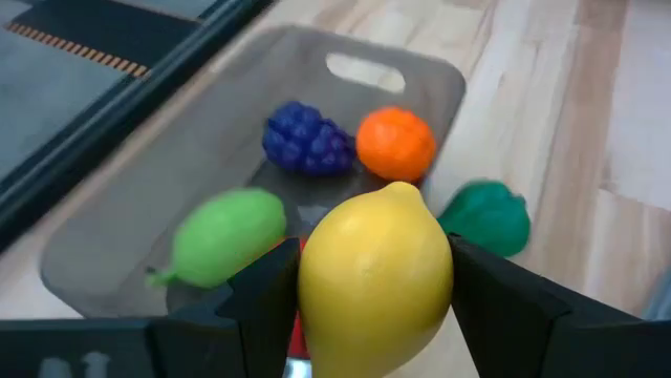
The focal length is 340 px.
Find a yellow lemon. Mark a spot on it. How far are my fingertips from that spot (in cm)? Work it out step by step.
Where the fingertips would meet: at (370, 251), depth ~ 11.0 cm
Yellow lemon: at (375, 260), depth ~ 8.2 cm
Ahead = object depth - fingertip depth = 8.2 - 11.0 = -2.8 cm
Right of the fingertips ~ -0.1 cm
Down from the fingertips ~ -0.2 cm
Distance = sqrt(ahead**2 + right**2 + down**2) = sqrt((-2.8)**2 + (-0.1)**2 + (-0.2)**2) = 2.8 cm
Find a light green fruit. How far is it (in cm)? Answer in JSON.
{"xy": [232, 230], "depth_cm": 19.1}
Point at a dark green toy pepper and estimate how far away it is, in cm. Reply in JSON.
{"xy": [485, 215], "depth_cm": 18.1}
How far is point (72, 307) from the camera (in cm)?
21.5
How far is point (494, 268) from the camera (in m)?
0.079
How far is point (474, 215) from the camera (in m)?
0.183
